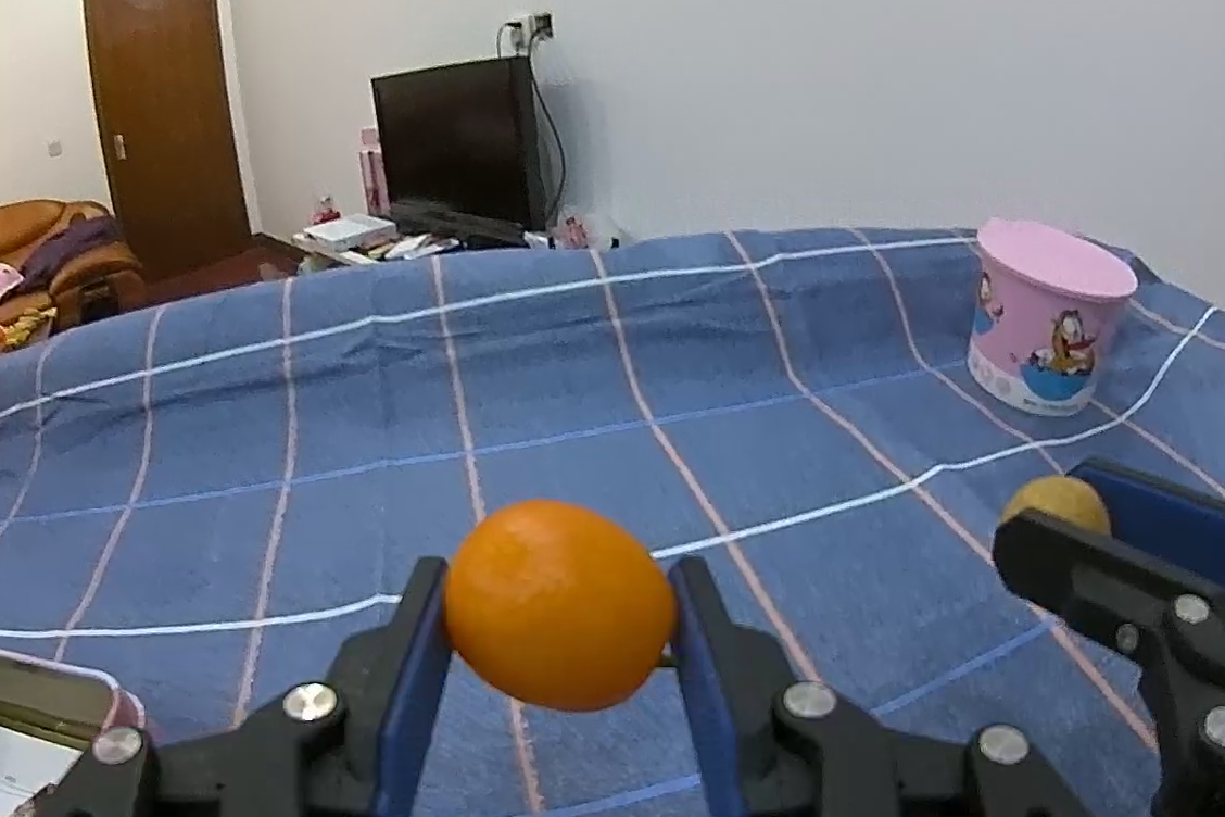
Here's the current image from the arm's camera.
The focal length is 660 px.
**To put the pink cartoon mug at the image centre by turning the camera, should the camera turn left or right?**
Right

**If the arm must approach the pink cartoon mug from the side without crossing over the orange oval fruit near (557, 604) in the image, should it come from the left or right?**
Right

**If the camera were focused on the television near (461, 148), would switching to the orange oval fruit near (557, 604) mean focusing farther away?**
No

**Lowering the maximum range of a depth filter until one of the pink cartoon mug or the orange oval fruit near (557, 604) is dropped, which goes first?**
The pink cartoon mug

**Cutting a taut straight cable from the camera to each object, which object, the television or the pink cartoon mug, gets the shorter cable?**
The pink cartoon mug

